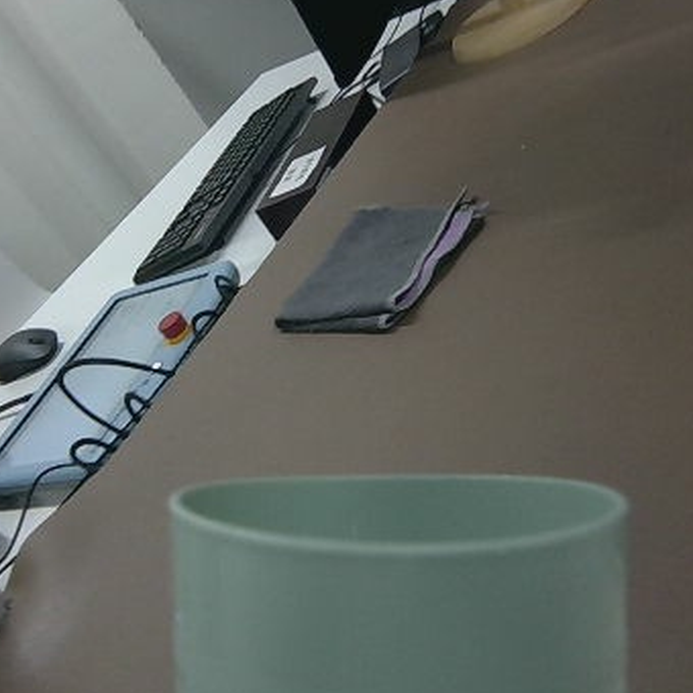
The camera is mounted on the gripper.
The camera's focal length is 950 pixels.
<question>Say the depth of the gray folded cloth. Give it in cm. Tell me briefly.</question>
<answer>About 66.9 centimeters from the camera.</answer>
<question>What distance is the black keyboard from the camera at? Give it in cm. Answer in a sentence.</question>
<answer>I'd estimate 125.2 centimeters.</answer>
